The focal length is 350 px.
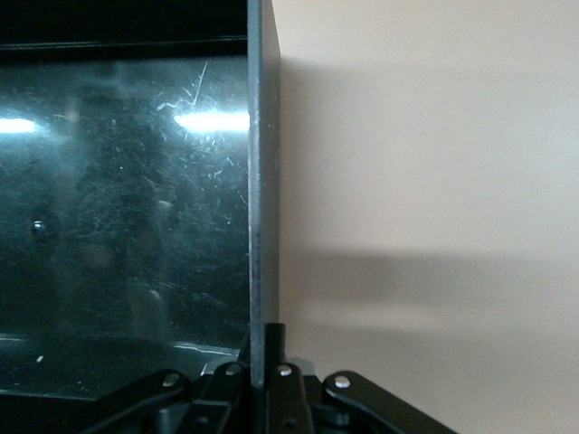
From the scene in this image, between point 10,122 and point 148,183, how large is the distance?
9.7cm

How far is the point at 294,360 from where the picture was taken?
20.4 cm

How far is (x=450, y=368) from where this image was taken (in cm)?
22.2

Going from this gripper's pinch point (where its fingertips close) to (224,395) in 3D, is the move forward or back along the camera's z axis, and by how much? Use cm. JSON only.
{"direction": "back", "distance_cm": 6.0}

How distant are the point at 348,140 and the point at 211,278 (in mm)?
121

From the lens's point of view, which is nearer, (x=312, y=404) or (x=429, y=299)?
(x=312, y=404)

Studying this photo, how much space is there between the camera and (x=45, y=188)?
219 mm

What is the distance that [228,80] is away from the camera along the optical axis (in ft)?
0.665

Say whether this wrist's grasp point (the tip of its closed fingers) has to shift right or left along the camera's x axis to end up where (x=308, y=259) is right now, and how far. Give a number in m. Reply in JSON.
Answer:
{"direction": "right", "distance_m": 0.022}

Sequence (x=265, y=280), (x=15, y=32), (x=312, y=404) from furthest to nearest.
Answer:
(x=15, y=32) > (x=265, y=280) > (x=312, y=404)

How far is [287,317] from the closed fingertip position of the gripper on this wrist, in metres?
0.061

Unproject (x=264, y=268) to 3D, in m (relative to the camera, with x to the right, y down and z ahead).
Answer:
(-0.010, 0.018, 0.125)

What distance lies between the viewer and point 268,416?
9.2 centimetres

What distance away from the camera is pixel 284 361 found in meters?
0.127

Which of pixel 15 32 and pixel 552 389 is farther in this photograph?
pixel 552 389

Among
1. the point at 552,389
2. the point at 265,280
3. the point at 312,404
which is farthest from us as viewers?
the point at 552,389

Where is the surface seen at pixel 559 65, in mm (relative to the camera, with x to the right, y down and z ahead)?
(163, -93, 211)

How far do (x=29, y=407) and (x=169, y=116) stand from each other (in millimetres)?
199

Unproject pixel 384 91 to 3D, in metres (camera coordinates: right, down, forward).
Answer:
(0.058, -0.079, 0.216)

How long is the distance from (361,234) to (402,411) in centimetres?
13.2

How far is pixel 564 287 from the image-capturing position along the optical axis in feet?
0.712

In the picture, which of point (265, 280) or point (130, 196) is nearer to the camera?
point (265, 280)

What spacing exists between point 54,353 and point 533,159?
330mm

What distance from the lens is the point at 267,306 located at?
0.134 m

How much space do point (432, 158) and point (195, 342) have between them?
18.7 cm

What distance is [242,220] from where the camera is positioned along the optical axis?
0.690 feet

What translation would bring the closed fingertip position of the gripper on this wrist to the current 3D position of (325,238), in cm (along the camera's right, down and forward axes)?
(3.2, -4.7, 5.8)
